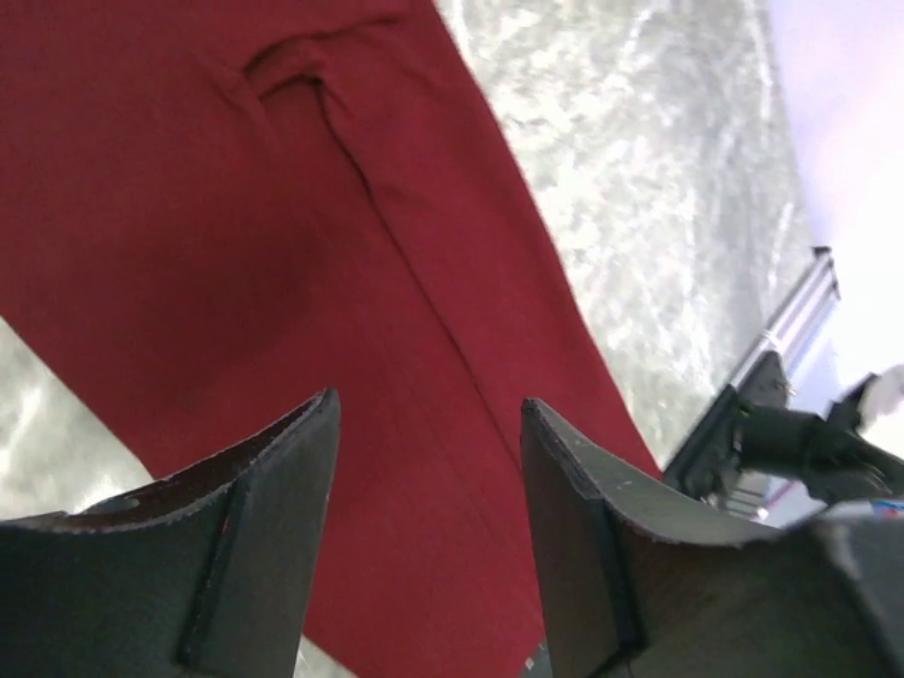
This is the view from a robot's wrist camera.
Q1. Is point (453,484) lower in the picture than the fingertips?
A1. Yes.

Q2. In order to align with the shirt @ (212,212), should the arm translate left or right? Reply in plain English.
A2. With respect to the fingers, the shirt @ (212,212) is located on the left.

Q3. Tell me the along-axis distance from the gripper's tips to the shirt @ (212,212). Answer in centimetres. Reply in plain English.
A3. Ignoring sideways offset, the shirt @ (212,212) is ahead of the fingertips along the gripper's axis by 10.0 centimetres.

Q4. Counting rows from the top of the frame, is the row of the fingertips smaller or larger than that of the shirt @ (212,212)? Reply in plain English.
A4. The row number is larger for the fingertips.

